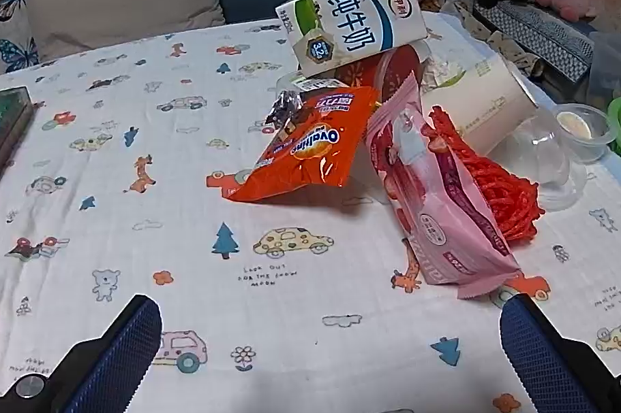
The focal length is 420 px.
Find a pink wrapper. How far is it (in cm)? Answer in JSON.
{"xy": [447, 220], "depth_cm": 20.8}
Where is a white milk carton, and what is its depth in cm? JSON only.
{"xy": [371, 13], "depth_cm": 30.5}
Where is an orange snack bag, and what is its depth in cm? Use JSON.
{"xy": [314, 149], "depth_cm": 26.6}
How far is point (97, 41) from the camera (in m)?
1.03
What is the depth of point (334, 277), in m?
0.26
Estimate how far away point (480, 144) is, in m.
0.30
